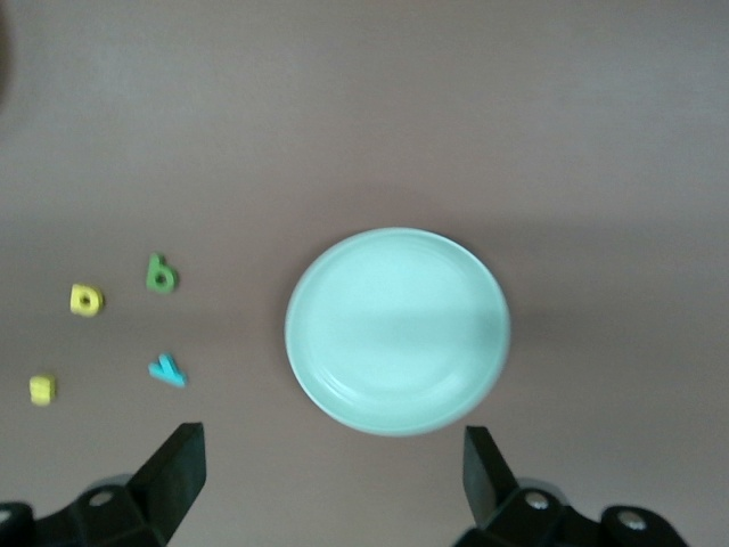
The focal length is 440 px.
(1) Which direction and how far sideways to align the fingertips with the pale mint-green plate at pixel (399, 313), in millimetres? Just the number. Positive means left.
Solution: -43
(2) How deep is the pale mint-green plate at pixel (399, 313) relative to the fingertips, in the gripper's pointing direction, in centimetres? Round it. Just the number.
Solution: 25
